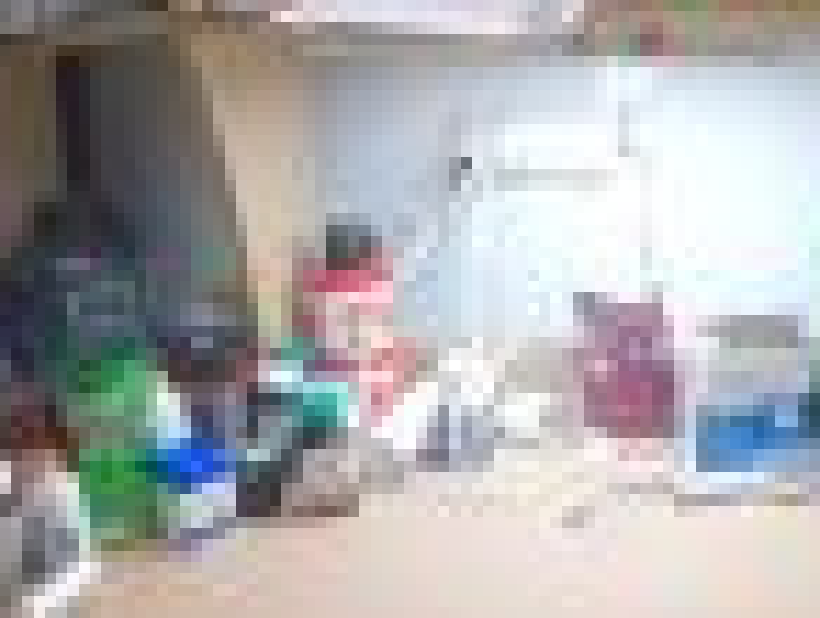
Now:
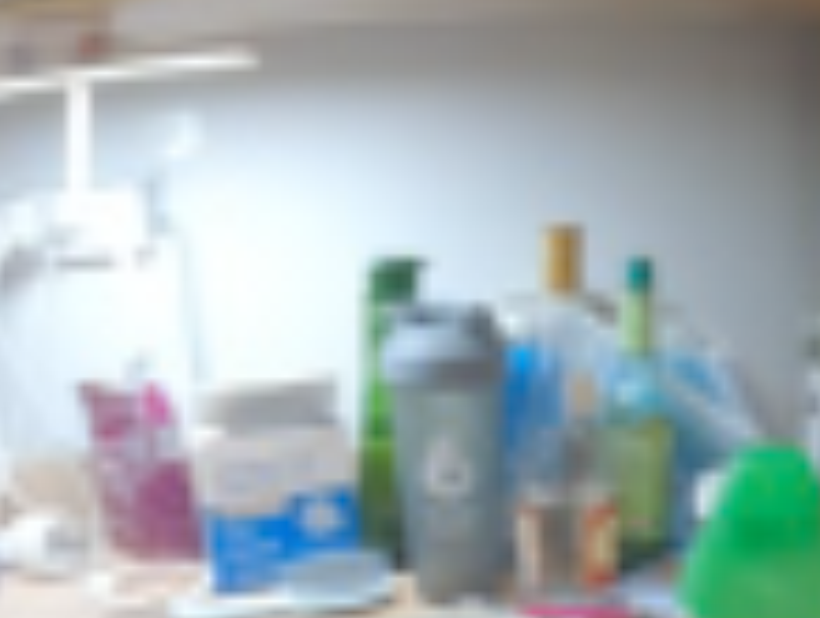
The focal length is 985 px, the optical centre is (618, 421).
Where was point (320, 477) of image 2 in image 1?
[790, 386]
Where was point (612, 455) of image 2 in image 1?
out of view
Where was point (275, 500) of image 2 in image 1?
[753, 401]
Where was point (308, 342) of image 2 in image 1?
[754, 267]
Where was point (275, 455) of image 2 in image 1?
[759, 366]
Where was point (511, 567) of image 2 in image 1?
out of view
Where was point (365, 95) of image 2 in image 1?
[809, 63]
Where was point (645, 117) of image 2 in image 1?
out of view
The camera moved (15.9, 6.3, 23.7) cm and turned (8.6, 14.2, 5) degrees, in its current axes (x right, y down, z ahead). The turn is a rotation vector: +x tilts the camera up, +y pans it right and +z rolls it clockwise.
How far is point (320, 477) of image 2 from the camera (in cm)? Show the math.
Same point in image 1: (790, 386)
Lens distortion: too large to triangulate
Estimated depth ≈ 74.4 cm
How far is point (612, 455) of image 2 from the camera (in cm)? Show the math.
Same point in image 1: out of view, so can't triangulate
Estimated depth ≈ 72.4 cm
